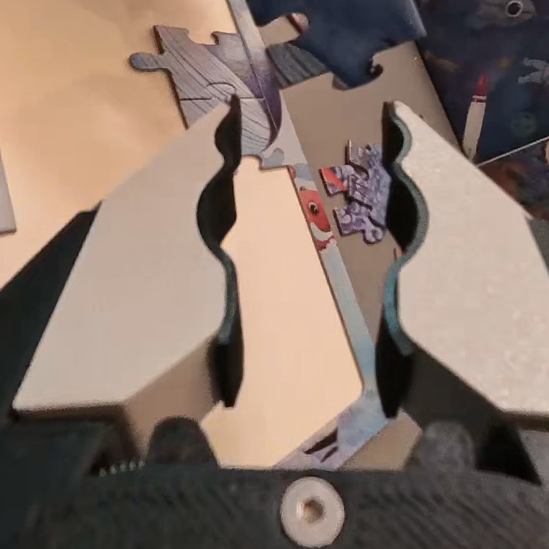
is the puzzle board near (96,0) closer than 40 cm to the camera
Yes.

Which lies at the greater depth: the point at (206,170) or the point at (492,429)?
The point at (206,170).

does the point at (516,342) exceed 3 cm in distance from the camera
Yes.

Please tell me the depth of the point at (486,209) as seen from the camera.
Approx. 9.1 cm.

